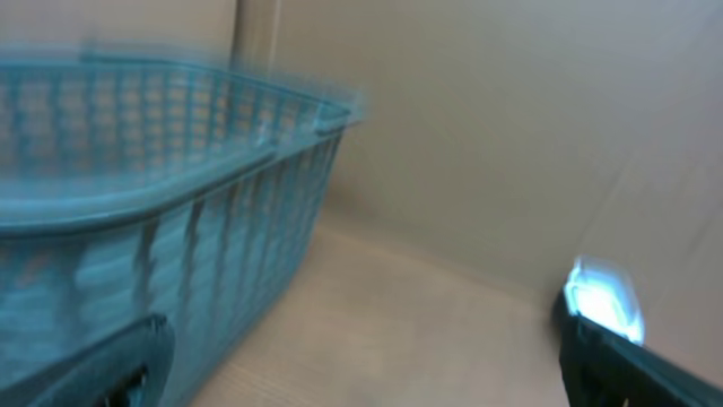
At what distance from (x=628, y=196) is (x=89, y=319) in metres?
0.700

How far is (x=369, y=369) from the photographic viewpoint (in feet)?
1.386

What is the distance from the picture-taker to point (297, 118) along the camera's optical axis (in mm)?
502

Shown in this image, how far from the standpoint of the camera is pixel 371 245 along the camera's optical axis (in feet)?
2.114

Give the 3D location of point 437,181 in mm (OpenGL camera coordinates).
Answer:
(143, 44, -704)

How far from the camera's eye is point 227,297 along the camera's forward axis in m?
0.323

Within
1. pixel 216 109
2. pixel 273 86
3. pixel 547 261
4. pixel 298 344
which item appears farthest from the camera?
pixel 547 261

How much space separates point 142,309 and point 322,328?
0.274m

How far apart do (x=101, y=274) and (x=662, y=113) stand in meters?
0.686

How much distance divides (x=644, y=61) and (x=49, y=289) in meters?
0.690

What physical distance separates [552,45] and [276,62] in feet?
1.652

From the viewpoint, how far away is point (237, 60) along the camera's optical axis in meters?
0.775

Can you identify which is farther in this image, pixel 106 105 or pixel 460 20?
pixel 460 20

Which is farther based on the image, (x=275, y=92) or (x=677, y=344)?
(x=677, y=344)

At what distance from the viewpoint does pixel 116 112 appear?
449 mm

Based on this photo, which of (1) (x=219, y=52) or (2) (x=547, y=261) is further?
(1) (x=219, y=52)

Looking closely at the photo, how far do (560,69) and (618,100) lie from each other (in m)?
0.095

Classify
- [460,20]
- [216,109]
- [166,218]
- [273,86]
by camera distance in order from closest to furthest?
1. [166,218]
2. [273,86]
3. [216,109]
4. [460,20]

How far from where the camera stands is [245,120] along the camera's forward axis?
0.538 metres

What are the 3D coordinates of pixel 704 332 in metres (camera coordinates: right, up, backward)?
(0.583, -0.219, -0.621)

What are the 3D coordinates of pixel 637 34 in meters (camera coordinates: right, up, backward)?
(0.384, 0.238, -0.507)

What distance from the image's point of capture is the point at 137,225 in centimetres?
18.0

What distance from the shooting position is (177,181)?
18.5 cm
